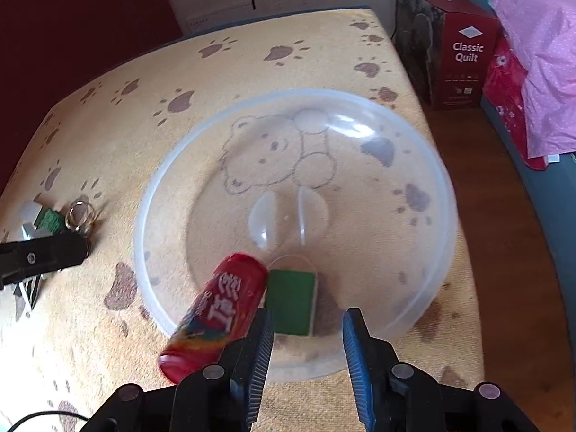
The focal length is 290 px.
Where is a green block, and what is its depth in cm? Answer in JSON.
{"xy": [292, 303], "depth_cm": 16.8}
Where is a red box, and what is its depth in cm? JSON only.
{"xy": [450, 45], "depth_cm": 90.2}
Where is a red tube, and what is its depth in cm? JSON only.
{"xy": [214, 315], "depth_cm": 13.4}
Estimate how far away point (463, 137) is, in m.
1.107
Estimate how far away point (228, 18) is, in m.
1.241
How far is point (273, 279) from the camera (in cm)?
17.5
